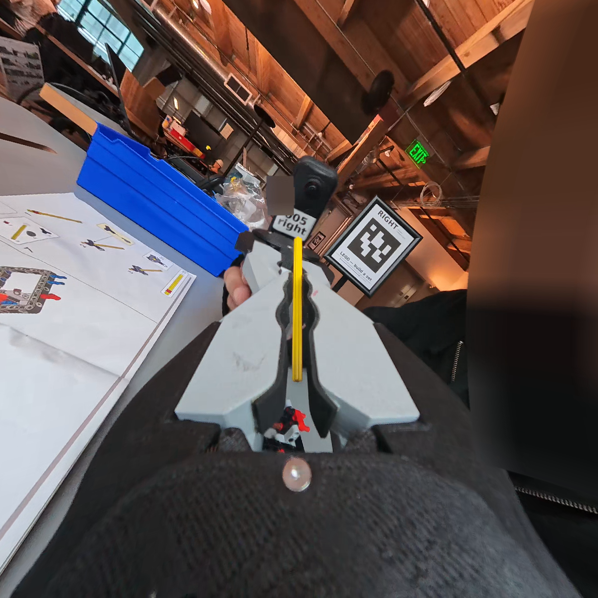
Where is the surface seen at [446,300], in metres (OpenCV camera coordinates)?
(0.255, 0.002, 0.435)

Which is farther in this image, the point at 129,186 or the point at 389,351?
the point at 129,186

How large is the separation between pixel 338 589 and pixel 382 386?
43mm

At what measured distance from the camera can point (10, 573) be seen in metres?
0.093

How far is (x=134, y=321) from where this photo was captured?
23.6 cm

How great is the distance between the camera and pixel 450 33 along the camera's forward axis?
271.1 centimetres

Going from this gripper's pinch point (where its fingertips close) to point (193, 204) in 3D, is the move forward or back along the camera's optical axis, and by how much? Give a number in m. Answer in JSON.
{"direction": "forward", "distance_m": 0.284}

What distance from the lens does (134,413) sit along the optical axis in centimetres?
6.4

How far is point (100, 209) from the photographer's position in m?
0.388

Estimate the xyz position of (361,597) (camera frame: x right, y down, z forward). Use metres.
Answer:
(0.009, 0.044, 0.037)

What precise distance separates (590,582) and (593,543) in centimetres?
2.3

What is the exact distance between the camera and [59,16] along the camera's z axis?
2.794 meters

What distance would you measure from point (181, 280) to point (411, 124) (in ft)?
14.781

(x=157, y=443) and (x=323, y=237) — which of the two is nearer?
(x=157, y=443)

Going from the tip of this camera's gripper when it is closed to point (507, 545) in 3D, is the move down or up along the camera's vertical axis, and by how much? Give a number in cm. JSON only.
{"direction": "down", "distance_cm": 5.7}

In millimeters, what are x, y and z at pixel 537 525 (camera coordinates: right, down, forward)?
(186, 176, 195)

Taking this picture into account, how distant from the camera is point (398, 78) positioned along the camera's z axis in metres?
3.504

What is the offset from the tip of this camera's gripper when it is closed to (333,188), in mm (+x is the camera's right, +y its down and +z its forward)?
(34, -93, 91)

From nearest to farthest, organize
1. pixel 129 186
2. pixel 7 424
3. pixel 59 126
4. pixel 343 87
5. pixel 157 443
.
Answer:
pixel 157 443 → pixel 7 424 → pixel 129 186 → pixel 59 126 → pixel 343 87

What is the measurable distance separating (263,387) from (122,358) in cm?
17.8

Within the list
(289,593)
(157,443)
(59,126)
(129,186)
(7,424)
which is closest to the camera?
(289,593)

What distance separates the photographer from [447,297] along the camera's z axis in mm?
439

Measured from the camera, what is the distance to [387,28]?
307.2cm

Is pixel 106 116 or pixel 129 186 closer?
pixel 129 186

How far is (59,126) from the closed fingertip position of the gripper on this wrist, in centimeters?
93.1

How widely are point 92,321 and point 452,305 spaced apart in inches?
18.66

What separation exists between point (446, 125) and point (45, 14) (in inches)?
206.76
